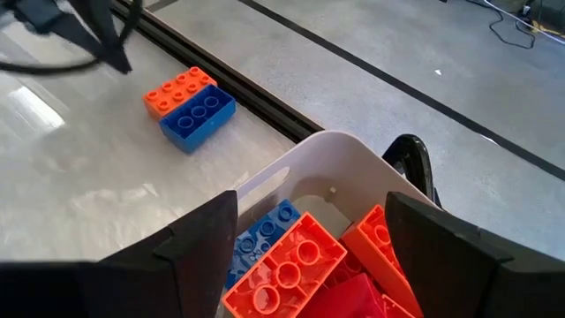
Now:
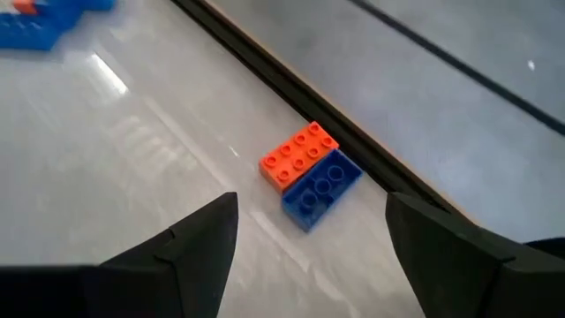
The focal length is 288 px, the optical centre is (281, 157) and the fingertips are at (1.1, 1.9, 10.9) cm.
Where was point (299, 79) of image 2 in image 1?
[186, 38]
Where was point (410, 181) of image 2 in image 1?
[282, 110]
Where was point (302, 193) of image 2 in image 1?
[179, 117]
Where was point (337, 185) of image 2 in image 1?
[212, 110]
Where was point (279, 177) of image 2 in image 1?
[159, 106]
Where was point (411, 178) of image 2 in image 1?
[283, 107]
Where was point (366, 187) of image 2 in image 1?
[245, 118]
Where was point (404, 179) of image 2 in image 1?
[278, 109]
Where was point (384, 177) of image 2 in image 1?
[263, 110]
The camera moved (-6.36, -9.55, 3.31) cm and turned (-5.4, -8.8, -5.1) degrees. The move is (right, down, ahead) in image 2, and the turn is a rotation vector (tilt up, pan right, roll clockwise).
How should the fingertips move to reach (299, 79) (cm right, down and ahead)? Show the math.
Match in image 1: (186, 38)
Lens distortion: small
Corrected for the turn = (186, 38) rotated by (5.4, 8.8, 5.1) degrees = (242, 4)
Shift in y = 4 - 79 = -75 px
Pixels from centre = 4 - 157 = -153 px
Depth = (focal length · move down - pixels from centre · move ahead) / shift = (288 · (-9.55) - (-153) · 3.31) / (-75) = (-2750.4 - (-506.43)) / (-75) = -2243.97 / (-75) = 29.9 cm
Right of the camera = (x - centre x) · depth / focal length = (299 - 281) · 29.9 / 288 = 1.9 cm
Down from the camera = (y - centre y) · depth / focal length = (79 - 157) · 29.9 / 288 = -8.1 cm
From the fingertips = (right, down, depth) - fingertips = (1.9, -8.1, 29.9) - (1.1, 1.9, 10.9) = (0.8, -10.0, 19.0) cm
Is that point where the fingertips would close? no
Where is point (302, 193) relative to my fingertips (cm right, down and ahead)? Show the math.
Match in image 1: (179, 117)
Lens distortion: small
Corrected for the turn = (179, 117) rotated by (5.4, 8.8, 5.1) degrees = (230, 84)
Shift in y = 84 - 193 = -109 px
Pixels from centre = 84 - 157 = -73 px
Depth = (focal length · move down - pixels from centre · move ahead) / shift = (288 · (-9.55) - (-73) · 3.31) / (-109) = (-2750.4 - (-241.63)) / (-109) = -2508.77 / (-109) = 23.0 cm
Right of the camera = (x - centre x) · depth / focal length = (302 - 281) · 23.0 / 288 = 1.7 cm
Down from the camera = (y - centre y) · depth / focal length = (193 - 157) · 23.0 / 288 = 2.9 cm
From the fingertips = (right, down, depth) - fingertips = (1.7, 2.9, 23.0) - (1.1, 1.9, 10.9) = (0.6, 1.0, 12.1) cm
Is that point where the fingertips would close? no
